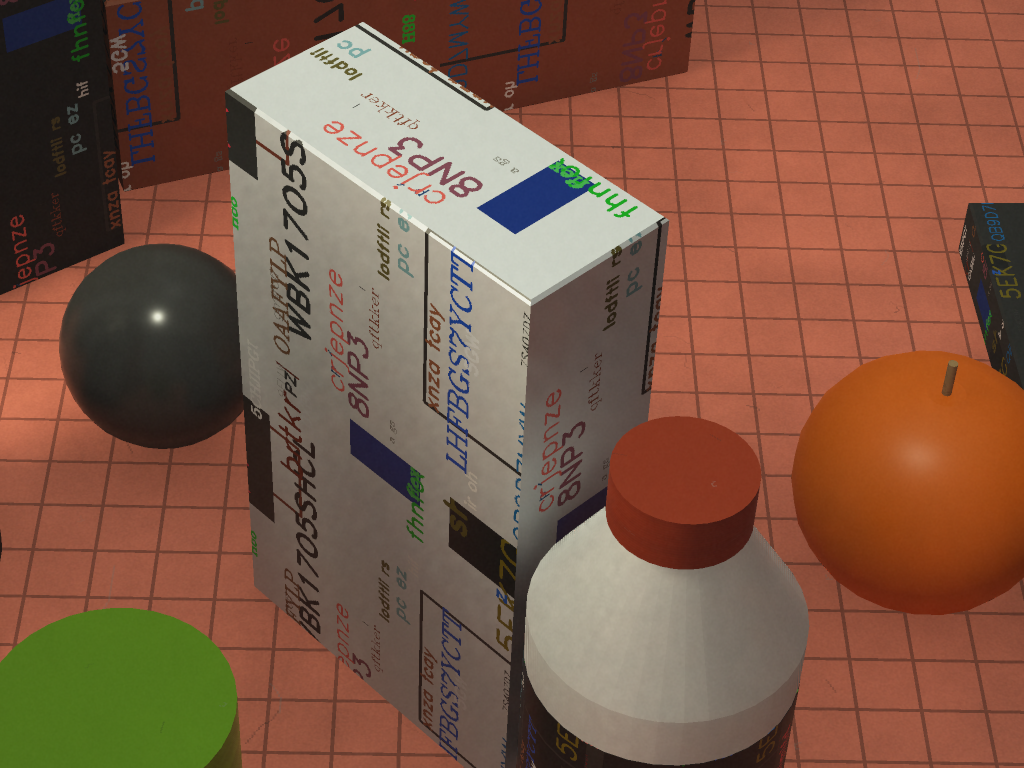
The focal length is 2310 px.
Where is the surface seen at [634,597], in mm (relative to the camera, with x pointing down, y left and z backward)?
(43, -24, -461)

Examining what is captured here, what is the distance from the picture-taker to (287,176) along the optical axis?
0.501 meters

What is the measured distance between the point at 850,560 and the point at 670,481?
0.148 metres

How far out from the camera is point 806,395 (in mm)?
677

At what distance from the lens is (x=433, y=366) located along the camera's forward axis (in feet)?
1.620

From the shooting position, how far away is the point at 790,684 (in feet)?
1.567

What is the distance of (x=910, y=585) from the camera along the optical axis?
0.585 metres

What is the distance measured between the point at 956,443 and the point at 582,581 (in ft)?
0.477

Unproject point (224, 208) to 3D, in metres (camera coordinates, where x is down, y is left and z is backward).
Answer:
(-0.055, 0.091, -0.730)

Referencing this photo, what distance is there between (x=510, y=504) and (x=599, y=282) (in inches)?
2.24

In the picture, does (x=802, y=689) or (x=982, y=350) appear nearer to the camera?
(x=802, y=689)

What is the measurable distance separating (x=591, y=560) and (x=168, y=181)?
31.3 centimetres

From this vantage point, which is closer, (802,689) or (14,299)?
(802,689)

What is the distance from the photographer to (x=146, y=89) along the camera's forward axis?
0.711 meters

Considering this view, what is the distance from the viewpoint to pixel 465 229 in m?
0.471

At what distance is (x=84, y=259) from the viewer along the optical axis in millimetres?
708

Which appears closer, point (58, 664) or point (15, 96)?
point (58, 664)
